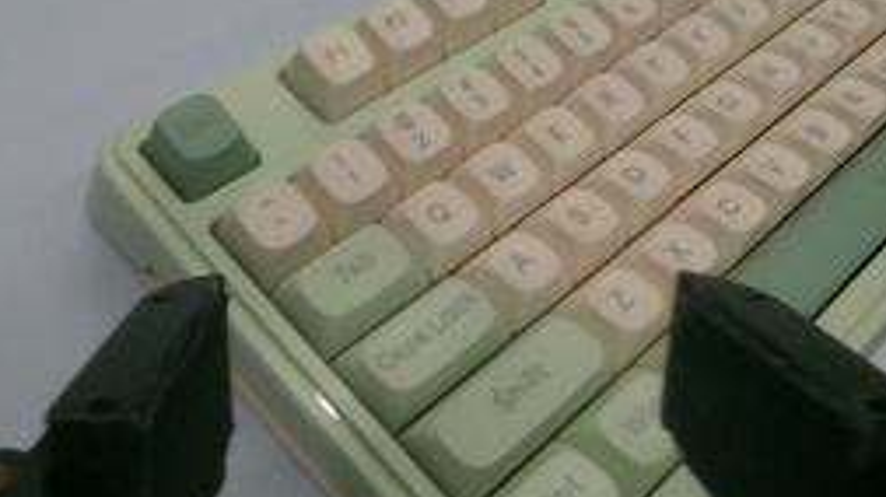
**Question:** Compared with the spot now at the image centre, does the green space bar slip out of the picture earlier or later when the camera turns left?
A: later B: earlier
**Answer:** B

**Question:** Along the image's horizontal, which way should someone push the green Esc key at column 201, row 152 to move it toward the green space bar, left or right?
A: left B: right
**Answer:** B

